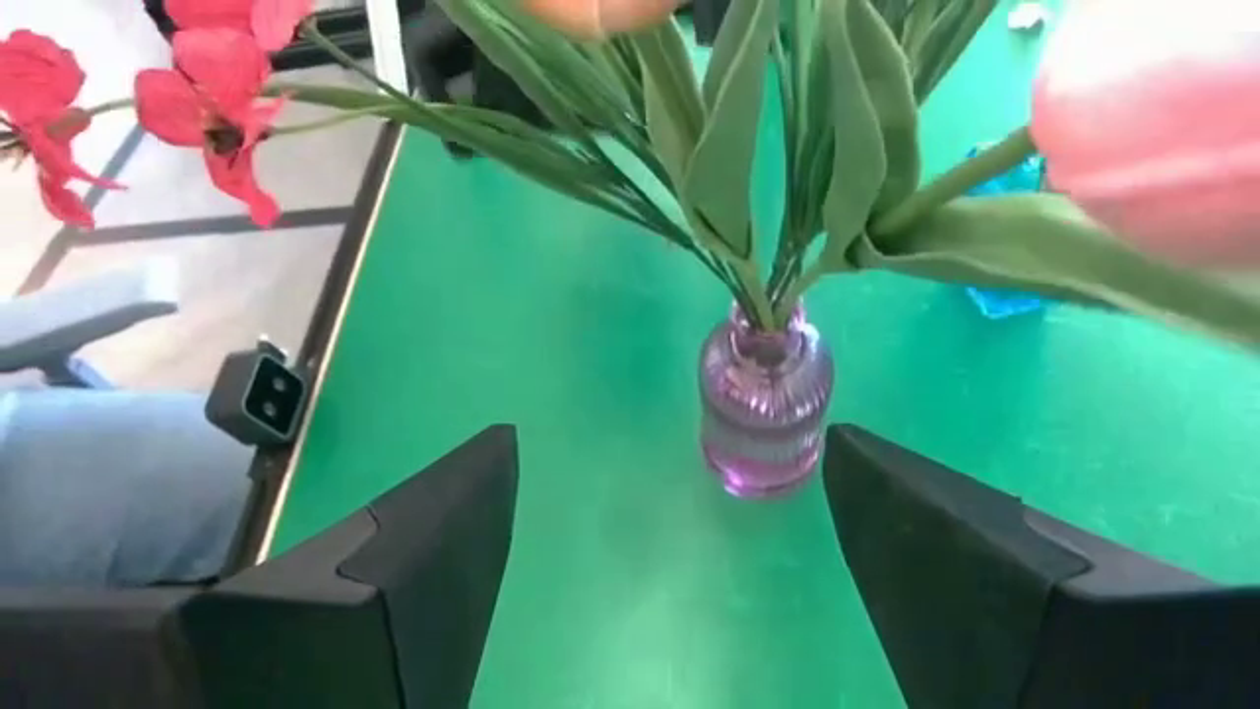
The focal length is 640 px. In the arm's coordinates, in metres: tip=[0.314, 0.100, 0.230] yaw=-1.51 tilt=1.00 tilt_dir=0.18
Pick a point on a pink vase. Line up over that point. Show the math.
Pink vase: at (764, 402)
Going straight down, the gripper lands at: (742, 681)
Gap right in the picture ≈ 0.023 m
Gap up in the picture ≈ 0.093 m
Picture right, in the arm's axes = (cos(yaw), sin(yaw)) = (cos(-1.51), sin(-1.51)) = (0.061, -0.998)
Picture up, in the arm's axes = (-sin(yaw), cos(yaw)) = (0.998, 0.061)
Move = gap right · picture right + gap up · picture up = 0.023 · (0.061, -0.998) + 0.093 · (0.998, 0.061) = (0.094, -0.017) m
Target = tip + move = (0.314, 0.100) + (0.094, -0.017) = (0.408, 0.083) m
Distance to move = √(0.094² + (-0.017)²) = 0.096 m
Lined up to begin with (within 0.02 m)? 0.096 ≥ 0.02, so no
